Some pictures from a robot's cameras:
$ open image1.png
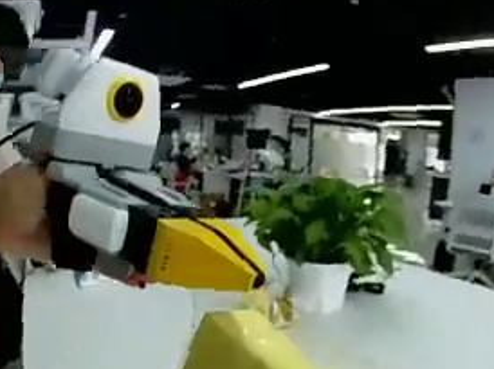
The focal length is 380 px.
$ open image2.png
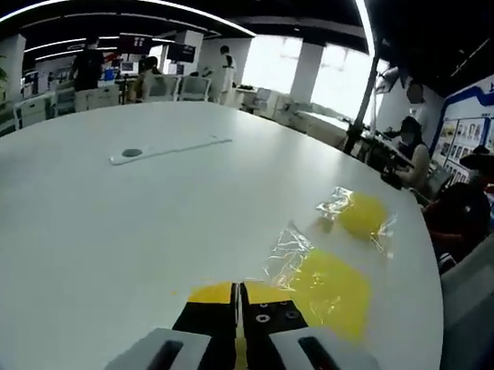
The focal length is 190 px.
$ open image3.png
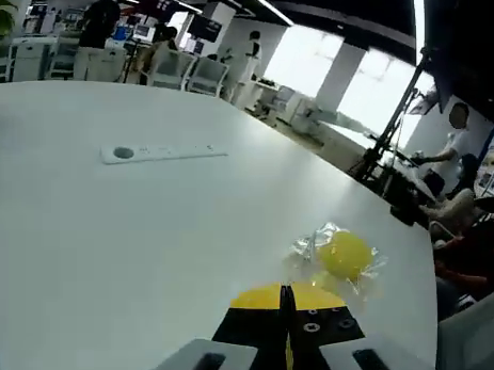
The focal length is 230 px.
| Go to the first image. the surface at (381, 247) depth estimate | 81.8 centimeters |
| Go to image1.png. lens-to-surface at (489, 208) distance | 290.4 centimeters |
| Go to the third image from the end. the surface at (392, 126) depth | 547.4 centimeters |
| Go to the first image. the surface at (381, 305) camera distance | 88.6 centimeters |
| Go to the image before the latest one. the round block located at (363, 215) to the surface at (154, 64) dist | 288.9 centimeters |
